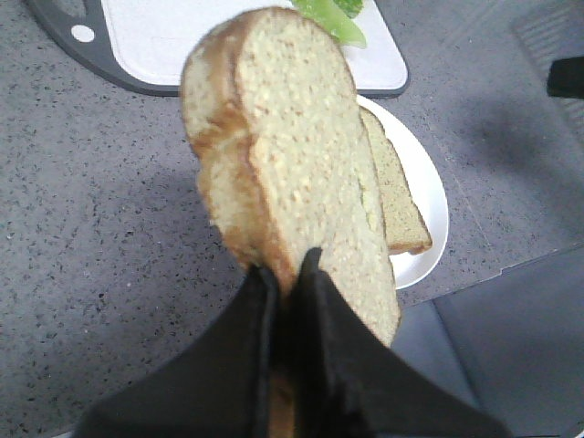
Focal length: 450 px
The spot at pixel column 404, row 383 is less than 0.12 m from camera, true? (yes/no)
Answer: yes
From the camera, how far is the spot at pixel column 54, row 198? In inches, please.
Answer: 10.7 in
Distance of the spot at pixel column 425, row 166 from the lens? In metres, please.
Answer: 0.411 m
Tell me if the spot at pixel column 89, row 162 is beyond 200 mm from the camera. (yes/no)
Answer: yes
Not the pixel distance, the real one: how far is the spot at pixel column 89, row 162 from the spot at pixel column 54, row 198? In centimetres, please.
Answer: 3.3 cm
